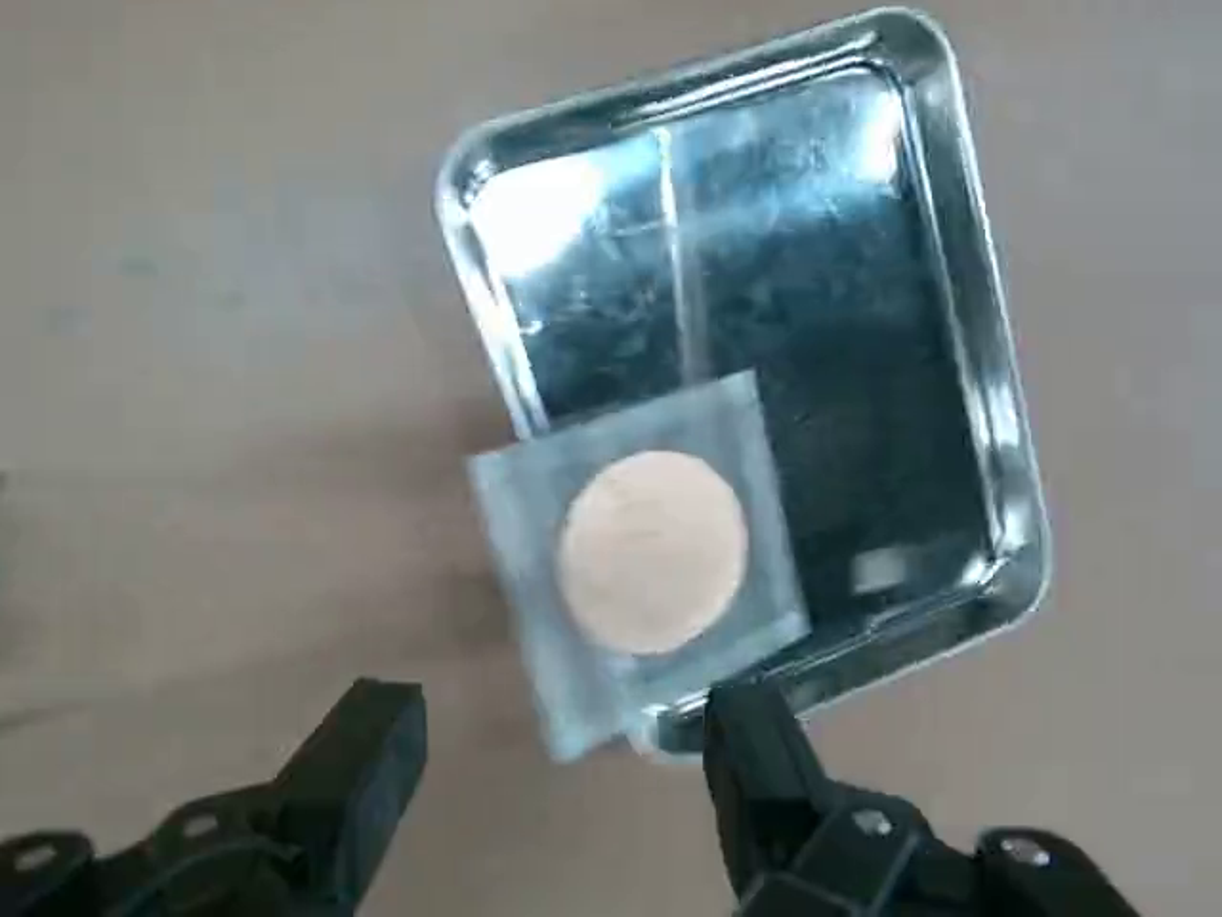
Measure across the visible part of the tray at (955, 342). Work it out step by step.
Real span ≈ 27.2 cm
Edge pixels: (676, 70), (856, 686)
Span in the image = √((856 - 676)² + (686 - 70)²) = 642 px
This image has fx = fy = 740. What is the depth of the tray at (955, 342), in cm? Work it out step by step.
Distance = focal length · real span / span in the image = 740 · 27.2 / 642 = 31.4 cm
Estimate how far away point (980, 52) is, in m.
0.305
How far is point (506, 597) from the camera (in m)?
0.308
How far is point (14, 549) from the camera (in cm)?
27.0
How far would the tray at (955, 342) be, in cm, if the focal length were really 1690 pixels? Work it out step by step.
Distance = focal length · real span / span in the image = 1690 · 27.2 / 642 = 71.6 cm
